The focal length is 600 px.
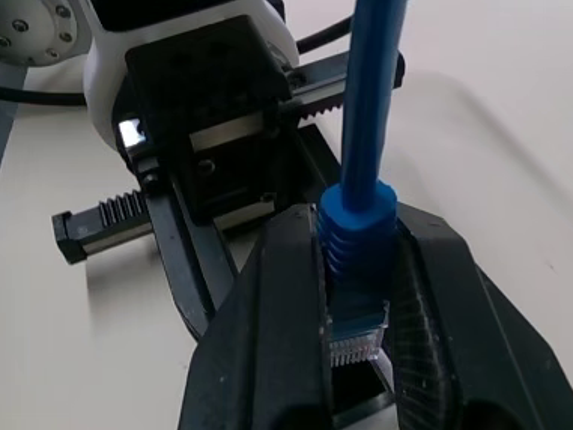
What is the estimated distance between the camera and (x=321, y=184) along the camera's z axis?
0.495ft

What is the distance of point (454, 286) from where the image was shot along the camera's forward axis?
72 mm

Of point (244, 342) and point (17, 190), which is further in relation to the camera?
point (17, 190)

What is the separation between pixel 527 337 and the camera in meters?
0.068

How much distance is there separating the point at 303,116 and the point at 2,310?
0.390 feet

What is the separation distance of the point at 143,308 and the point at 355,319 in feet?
0.351

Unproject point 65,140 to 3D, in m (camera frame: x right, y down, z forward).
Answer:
(-0.096, -0.032, 0.255)

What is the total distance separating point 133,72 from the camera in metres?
0.142

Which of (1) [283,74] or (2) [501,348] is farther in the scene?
(1) [283,74]

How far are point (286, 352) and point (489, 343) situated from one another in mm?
22

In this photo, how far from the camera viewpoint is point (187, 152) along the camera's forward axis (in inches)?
5.52

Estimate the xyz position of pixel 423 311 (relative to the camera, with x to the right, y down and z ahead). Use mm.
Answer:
(16, 11, 70)

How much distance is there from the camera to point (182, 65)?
142 millimetres

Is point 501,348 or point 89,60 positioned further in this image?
point 89,60

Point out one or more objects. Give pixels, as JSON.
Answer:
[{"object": "blue cable", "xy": [393, 33]}]

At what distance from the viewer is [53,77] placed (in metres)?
0.282

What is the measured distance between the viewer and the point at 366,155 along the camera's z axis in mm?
75
